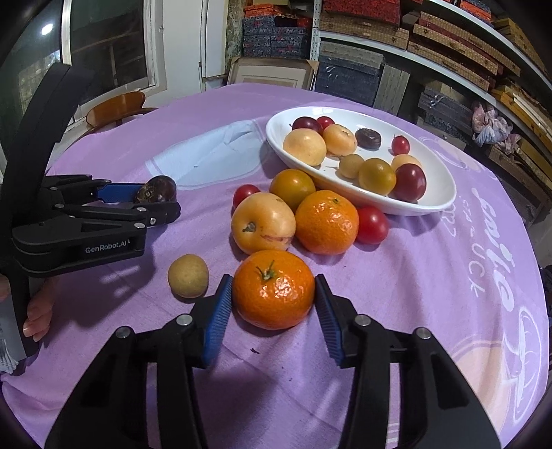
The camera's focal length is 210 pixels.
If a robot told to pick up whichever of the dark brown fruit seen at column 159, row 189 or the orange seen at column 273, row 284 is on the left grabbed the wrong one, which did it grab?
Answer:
the orange
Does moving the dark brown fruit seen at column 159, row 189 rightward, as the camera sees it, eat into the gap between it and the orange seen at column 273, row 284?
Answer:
yes
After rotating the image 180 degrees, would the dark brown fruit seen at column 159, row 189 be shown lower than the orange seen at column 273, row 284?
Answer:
yes
